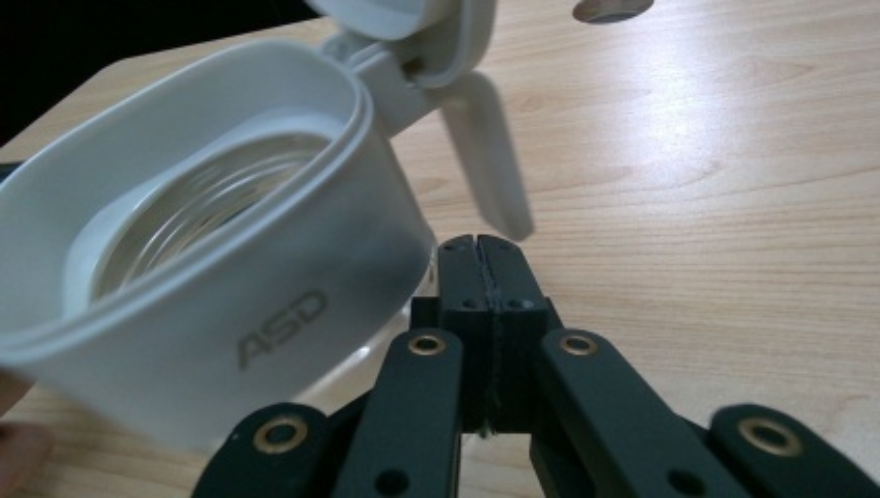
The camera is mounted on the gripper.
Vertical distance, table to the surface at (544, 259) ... 0.0 centimetres
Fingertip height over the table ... 4.9 centimetres
